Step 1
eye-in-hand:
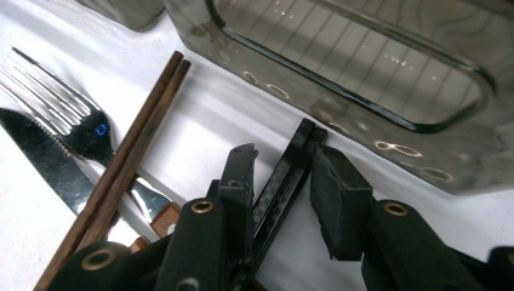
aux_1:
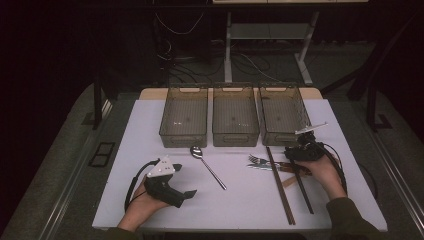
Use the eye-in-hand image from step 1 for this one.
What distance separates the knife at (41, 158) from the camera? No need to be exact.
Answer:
122 mm
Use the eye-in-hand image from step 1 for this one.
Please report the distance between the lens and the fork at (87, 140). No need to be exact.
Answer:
124 mm
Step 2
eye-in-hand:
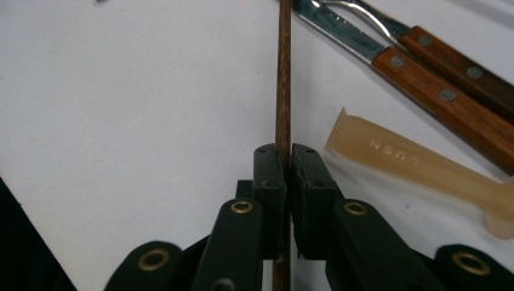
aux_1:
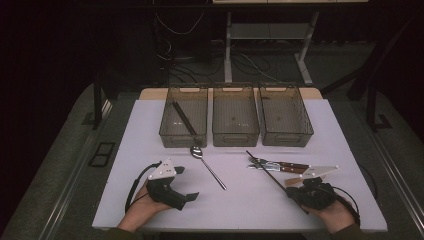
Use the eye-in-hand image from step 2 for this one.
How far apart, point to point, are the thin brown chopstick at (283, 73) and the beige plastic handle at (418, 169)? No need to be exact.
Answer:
75 mm
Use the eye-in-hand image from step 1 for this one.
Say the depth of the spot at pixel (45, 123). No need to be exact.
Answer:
129 mm
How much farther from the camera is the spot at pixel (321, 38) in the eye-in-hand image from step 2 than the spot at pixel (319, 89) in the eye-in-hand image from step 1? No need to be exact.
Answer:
52 mm
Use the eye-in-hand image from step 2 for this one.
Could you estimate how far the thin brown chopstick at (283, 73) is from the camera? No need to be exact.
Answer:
134 mm
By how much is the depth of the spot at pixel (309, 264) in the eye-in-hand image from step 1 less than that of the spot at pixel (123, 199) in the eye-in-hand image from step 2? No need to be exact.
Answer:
23 mm
